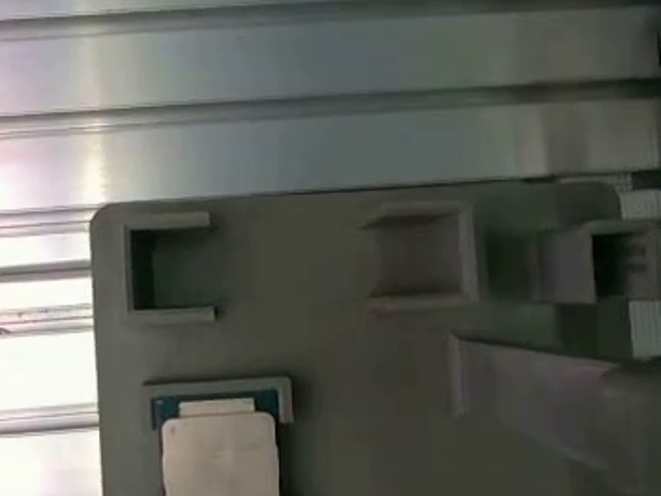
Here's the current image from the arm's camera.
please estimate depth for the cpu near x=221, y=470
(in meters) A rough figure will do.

0.27 meters.

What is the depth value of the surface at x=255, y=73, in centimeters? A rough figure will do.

31 centimeters.

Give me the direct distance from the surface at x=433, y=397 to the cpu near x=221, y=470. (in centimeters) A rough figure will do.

9 centimeters.

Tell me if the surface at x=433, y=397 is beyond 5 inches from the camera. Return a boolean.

True

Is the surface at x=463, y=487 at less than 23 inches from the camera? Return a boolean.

True

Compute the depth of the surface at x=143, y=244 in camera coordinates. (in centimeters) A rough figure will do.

27 centimeters.

